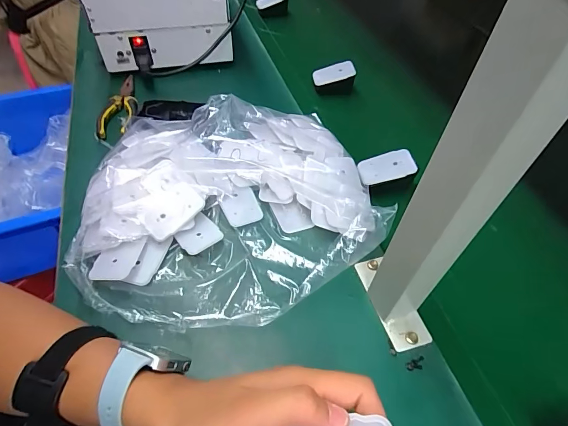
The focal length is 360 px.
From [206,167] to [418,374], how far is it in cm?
30.9

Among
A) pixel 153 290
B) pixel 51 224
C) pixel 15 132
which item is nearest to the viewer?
pixel 153 290

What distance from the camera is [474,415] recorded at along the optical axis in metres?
0.309

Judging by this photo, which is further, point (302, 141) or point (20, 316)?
point (302, 141)

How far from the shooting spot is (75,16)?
114.1 cm

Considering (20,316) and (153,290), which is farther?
(153,290)

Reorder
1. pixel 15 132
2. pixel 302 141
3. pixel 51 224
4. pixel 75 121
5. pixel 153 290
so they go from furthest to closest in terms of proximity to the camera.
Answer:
pixel 15 132 > pixel 51 224 > pixel 75 121 > pixel 302 141 > pixel 153 290

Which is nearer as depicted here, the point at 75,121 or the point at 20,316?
the point at 20,316

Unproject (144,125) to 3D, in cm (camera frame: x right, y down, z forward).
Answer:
(-19.0, -11.9, 48.6)

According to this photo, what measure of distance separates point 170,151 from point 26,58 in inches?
47.12

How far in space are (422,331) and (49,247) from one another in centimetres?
58.0

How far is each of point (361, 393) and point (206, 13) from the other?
0.575m

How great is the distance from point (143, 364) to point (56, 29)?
1302mm

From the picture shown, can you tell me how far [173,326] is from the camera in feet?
1.117

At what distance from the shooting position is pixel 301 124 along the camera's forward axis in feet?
1.605

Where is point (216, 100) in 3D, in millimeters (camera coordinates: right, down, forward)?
(-89, -148, 472)

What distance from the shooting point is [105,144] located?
0.507 metres

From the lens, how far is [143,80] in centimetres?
60.9

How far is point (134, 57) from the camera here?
1.937 ft

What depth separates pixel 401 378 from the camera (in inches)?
12.80

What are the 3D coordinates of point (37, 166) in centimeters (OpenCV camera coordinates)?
(-45.3, -8.5, 65.9)

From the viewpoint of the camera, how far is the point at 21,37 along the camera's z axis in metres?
1.193

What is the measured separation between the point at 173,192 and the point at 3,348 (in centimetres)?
20.2
